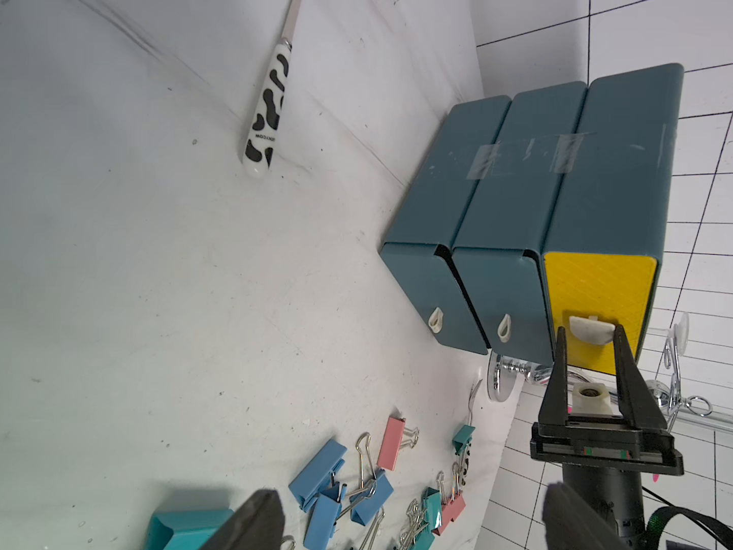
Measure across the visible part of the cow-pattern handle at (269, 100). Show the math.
Physical span ≈ 8.6 cm
Edges: (254, 175), (282, 40)
Span in the image = √((282 - 254)² + (175 - 40)²) = 138 px
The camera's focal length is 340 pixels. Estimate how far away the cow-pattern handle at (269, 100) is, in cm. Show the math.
Depth = focal length × physical span / span in the image = 340 × 8.6 / 138 = 21.2 cm
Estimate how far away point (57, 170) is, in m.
0.14
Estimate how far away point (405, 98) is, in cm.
34.3
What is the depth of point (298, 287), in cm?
26.1
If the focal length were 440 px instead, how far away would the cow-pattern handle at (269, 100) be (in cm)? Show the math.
Depth = focal length × physical span / span in the image = 440 × 8.6 / 138 = 27.4 cm
